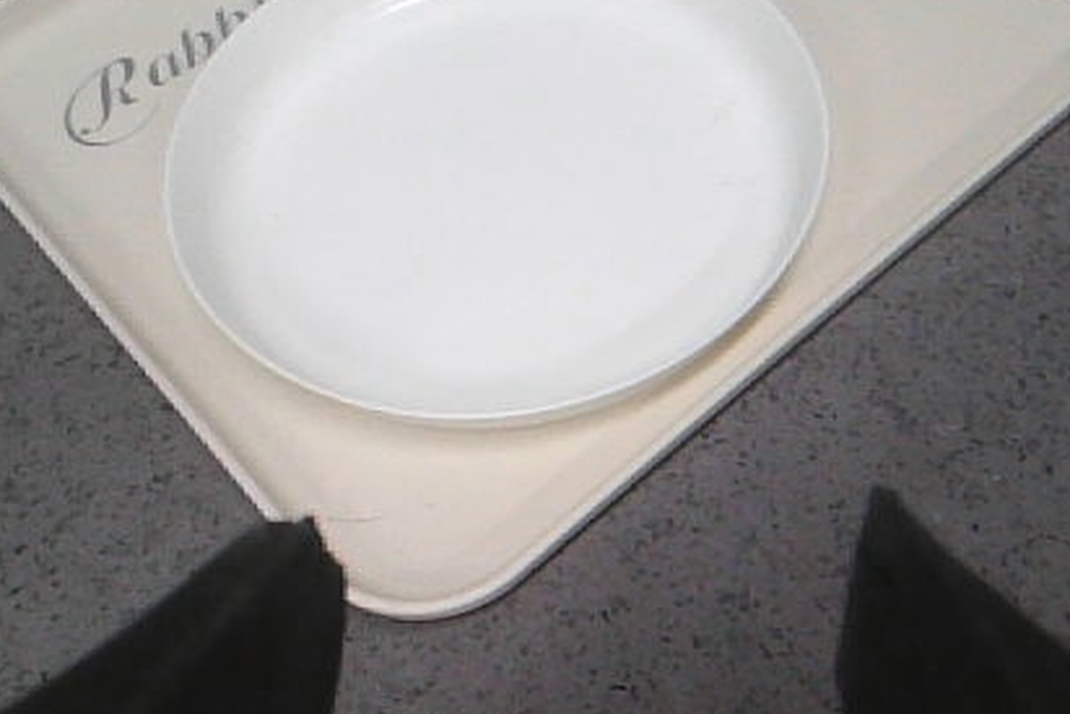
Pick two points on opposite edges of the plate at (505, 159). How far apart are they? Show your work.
Actual span ~ 18.2 cm
Opposite edges: (167, 168), (824, 168)
Span in the image = 824 - 167 = 657 px
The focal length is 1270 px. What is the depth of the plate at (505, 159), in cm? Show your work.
Depth = focal length * actual span / span in the image = 1270 * 18.2 / 657 = 35.2 cm
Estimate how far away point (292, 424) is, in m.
0.33
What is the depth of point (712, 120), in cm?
37.3
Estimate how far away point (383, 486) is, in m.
0.32
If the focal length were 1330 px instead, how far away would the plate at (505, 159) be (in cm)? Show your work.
Depth = focal length * actual span / span in the image = 1330 * 18.2 / 657 = 36.8 cm
